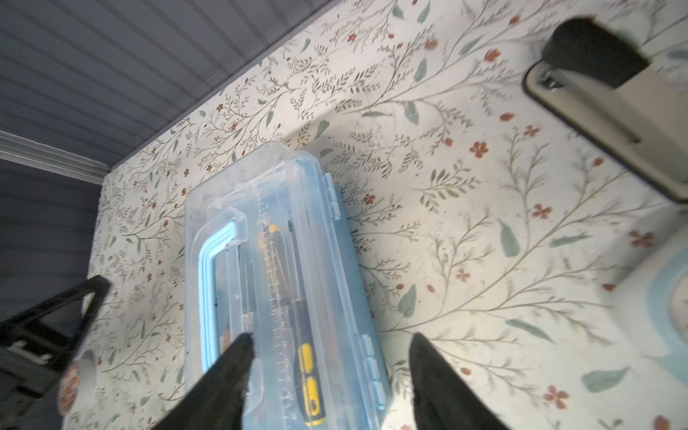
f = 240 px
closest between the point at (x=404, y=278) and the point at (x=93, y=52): the point at (x=404, y=278)
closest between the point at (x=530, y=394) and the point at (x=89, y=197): the point at (x=530, y=394)
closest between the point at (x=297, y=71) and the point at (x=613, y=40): the point at (x=613, y=40)
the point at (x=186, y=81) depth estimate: 54.6 cm
